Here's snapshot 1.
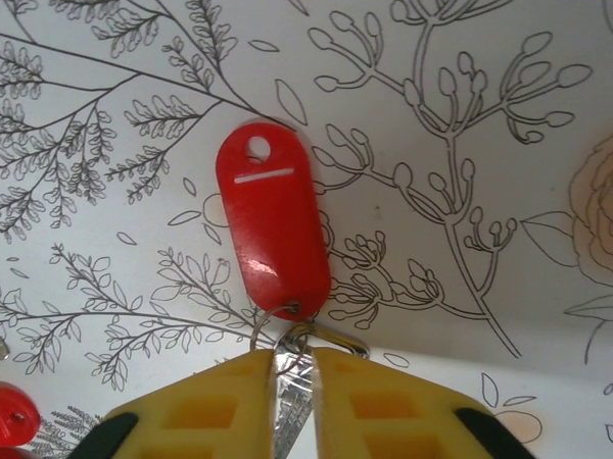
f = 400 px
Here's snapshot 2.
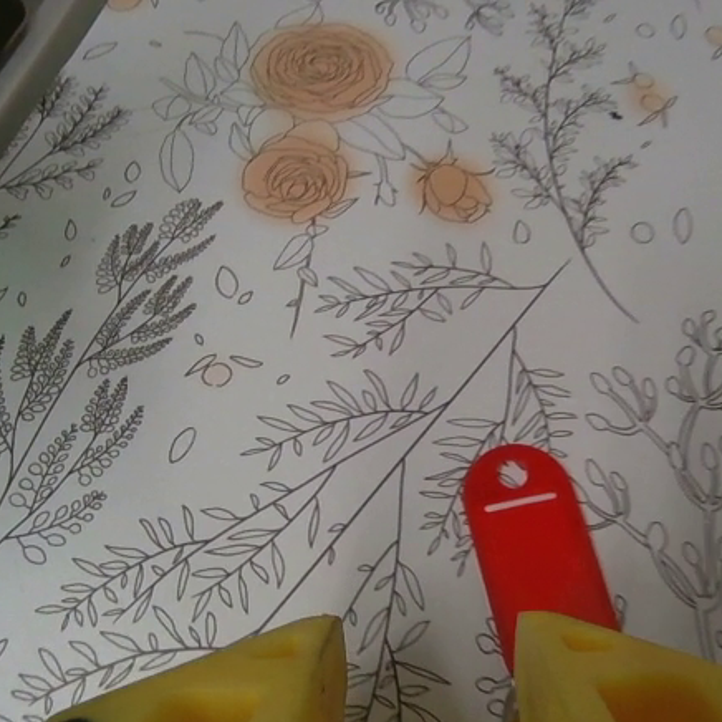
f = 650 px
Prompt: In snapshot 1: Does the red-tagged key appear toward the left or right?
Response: left

